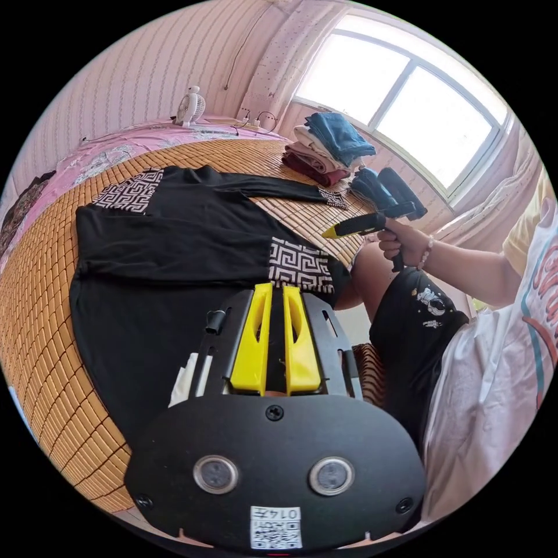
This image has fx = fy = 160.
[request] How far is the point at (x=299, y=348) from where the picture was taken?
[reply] Approx. 0.076m.
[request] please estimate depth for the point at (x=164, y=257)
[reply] Approx. 0.233m.
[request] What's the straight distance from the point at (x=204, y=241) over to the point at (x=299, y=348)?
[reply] Approx. 0.274m.
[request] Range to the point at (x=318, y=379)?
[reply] Approx. 0.062m.
